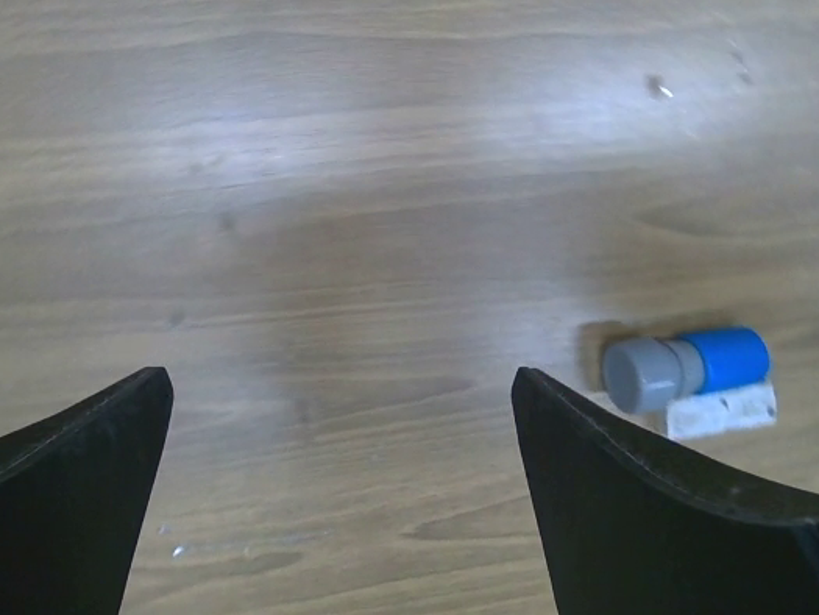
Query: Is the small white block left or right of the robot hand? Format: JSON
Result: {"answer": "right"}
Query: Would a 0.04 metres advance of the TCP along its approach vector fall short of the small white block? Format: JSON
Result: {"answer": true}
